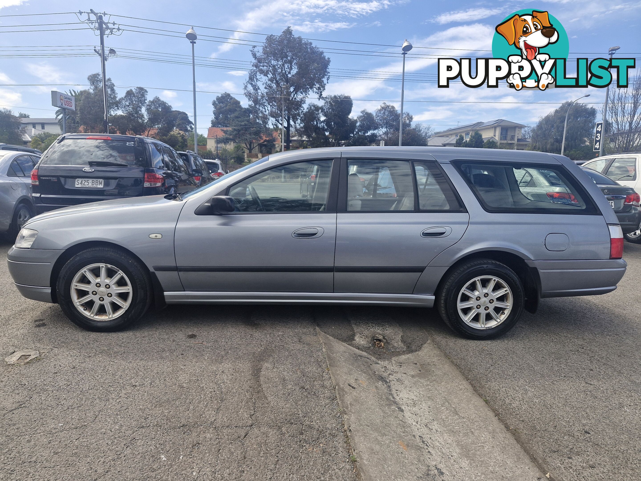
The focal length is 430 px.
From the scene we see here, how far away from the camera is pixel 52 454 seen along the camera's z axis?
83.8 inches

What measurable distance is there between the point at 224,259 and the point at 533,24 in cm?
1684

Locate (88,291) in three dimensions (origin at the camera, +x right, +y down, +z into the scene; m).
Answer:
(-1.96, 0.43, 3.66)

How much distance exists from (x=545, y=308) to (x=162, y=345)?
3.90m

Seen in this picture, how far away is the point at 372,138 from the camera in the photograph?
51719 mm

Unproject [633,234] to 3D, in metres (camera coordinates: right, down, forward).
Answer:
(6.25, -0.11, 8.68)

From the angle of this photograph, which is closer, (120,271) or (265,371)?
(265,371)

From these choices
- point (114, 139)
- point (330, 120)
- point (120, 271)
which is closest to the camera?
point (120, 271)

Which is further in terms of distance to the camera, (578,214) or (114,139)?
(114,139)

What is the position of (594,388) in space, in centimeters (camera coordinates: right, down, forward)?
(186, 100, 295)

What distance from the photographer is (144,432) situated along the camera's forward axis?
2314 mm

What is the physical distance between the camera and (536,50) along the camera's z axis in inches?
682

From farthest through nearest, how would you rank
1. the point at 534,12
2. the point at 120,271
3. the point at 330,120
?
the point at 330,120 → the point at 534,12 → the point at 120,271

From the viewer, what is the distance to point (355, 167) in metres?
3.77

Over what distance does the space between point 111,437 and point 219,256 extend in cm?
164

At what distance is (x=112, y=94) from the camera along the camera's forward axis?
51375 mm

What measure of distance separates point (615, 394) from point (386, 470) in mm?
1807

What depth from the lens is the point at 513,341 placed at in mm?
3768

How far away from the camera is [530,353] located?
3.51 metres

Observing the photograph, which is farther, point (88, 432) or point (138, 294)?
point (138, 294)

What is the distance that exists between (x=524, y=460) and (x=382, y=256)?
1802 millimetres

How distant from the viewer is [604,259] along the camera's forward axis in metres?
3.73

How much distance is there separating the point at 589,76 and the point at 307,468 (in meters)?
27.1
